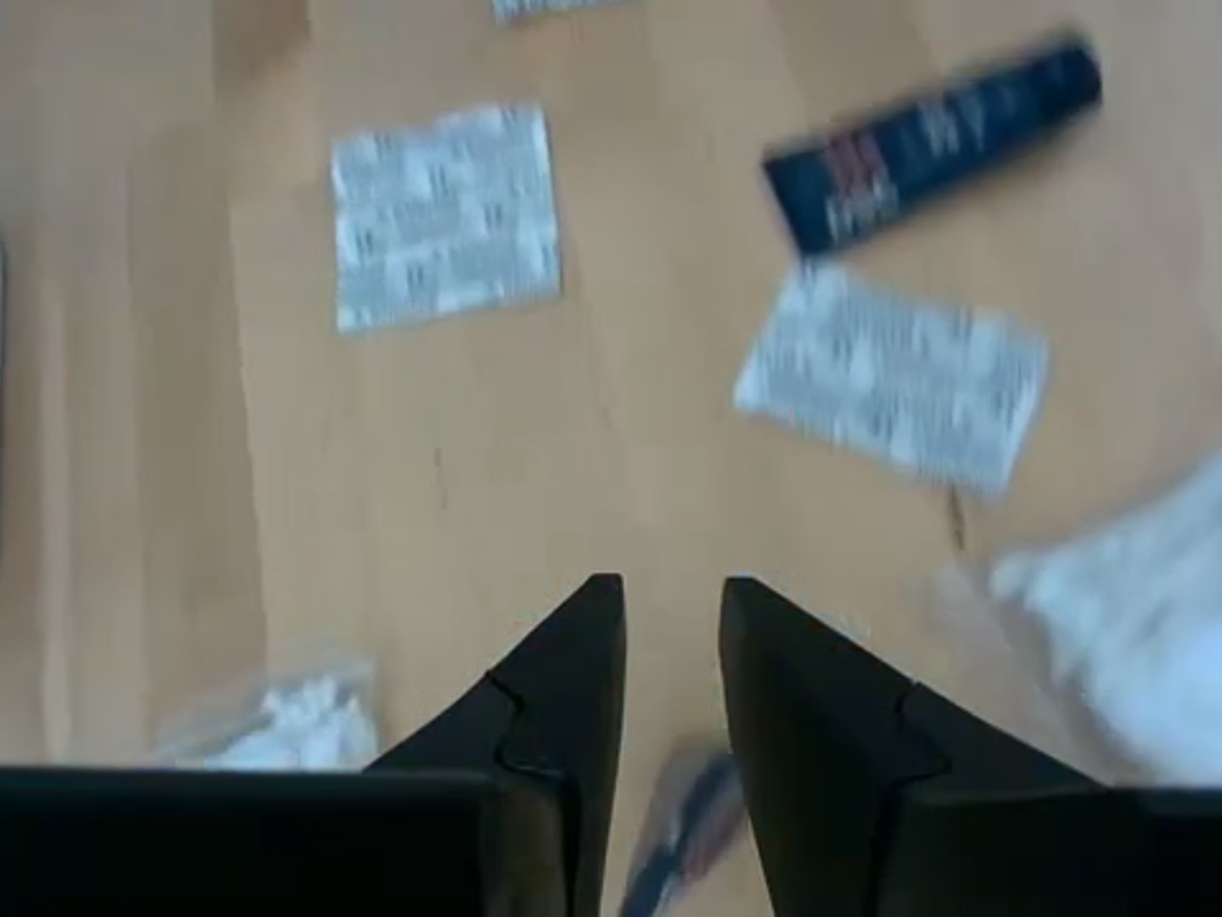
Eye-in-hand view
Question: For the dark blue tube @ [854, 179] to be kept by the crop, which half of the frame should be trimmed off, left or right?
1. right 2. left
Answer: 2

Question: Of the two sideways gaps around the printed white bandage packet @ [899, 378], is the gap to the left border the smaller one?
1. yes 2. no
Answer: 2

